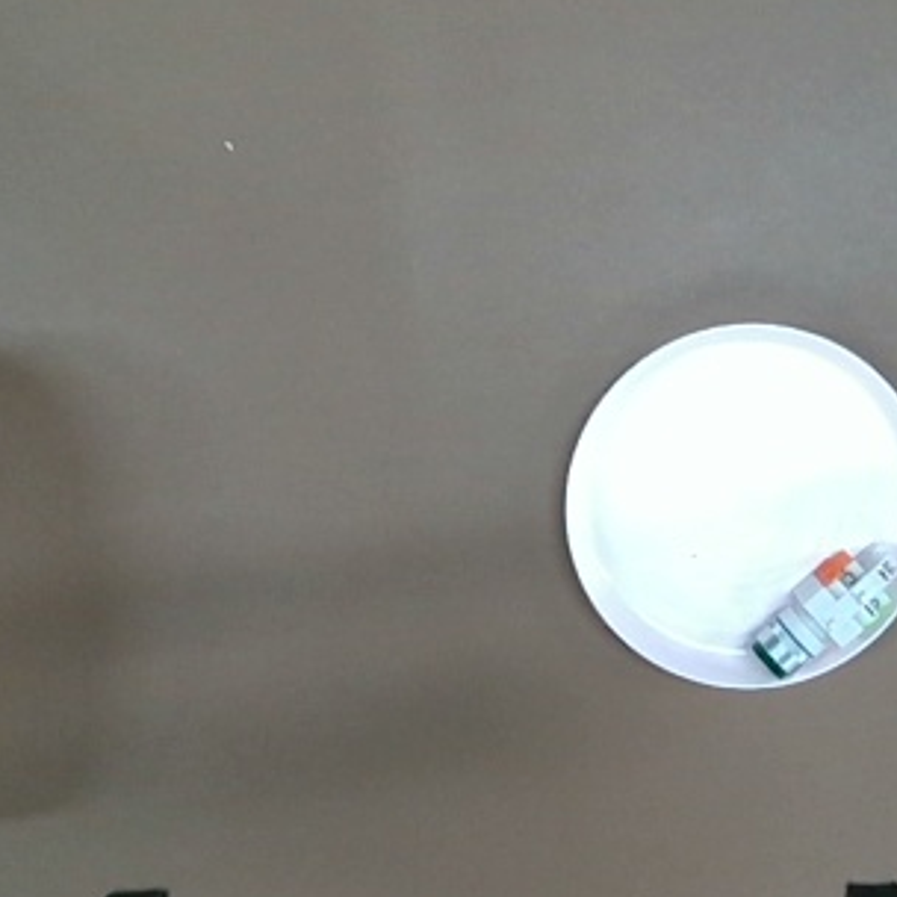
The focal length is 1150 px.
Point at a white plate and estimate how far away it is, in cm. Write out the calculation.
Position in the image: (750, 455)
Edges: (750, 326), (750, 686)
Size in pixels = 686 - 326 = 360 px
True size ≈ 18.3 cm
Depth = focal length * true size / size in pixels = 1150 * 18.3 / 360 = 58.5 cm
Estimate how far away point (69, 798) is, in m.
0.618
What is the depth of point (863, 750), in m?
0.603
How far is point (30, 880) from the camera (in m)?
0.624
